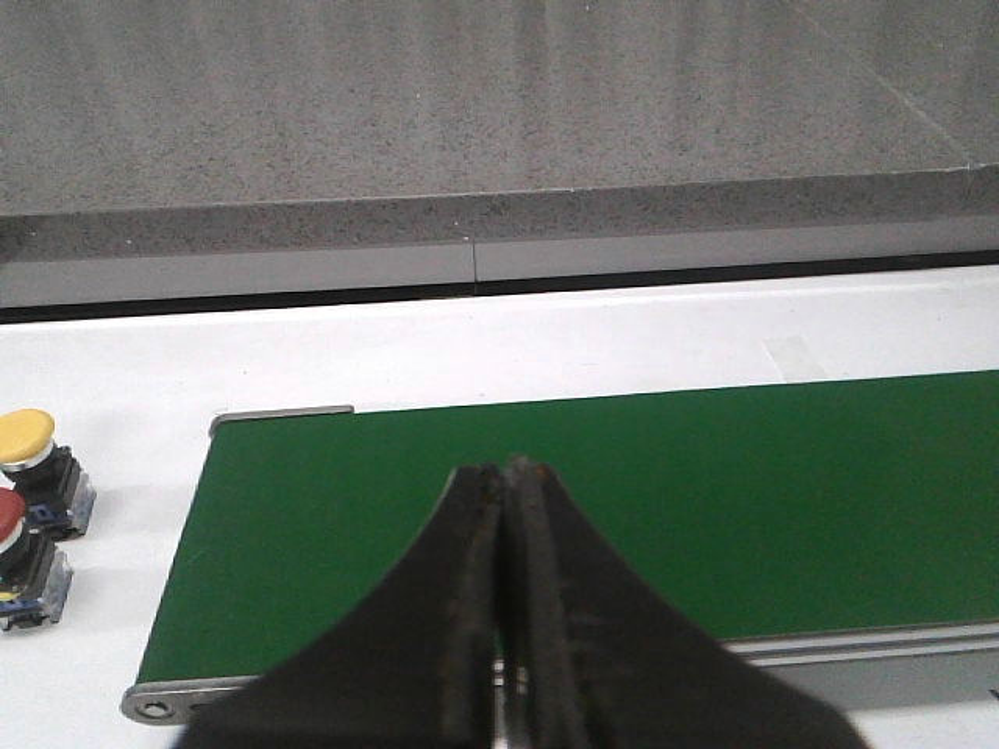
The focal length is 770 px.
Swinging the camera right or left would put the yellow button at (25, 429) farther from the centre of view. Which is it?
A. right
B. left
A.

Would cropping away the right half of this picture keep the yellow button at (25, 429) in view?
A. yes
B. no
A.

